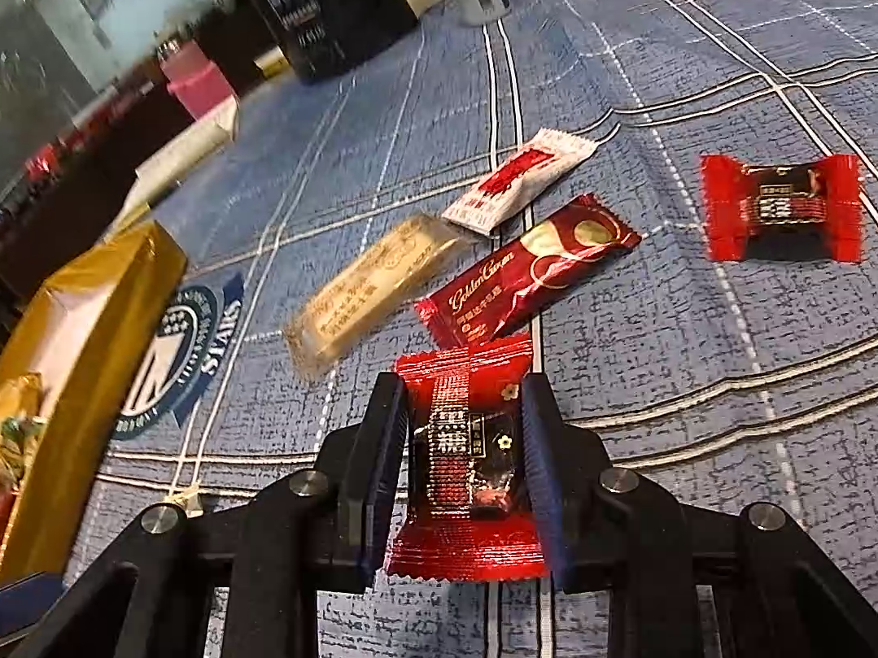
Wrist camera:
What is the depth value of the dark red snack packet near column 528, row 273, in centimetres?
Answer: 18.0 centimetres
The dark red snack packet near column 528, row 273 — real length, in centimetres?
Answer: 8.4 centimetres
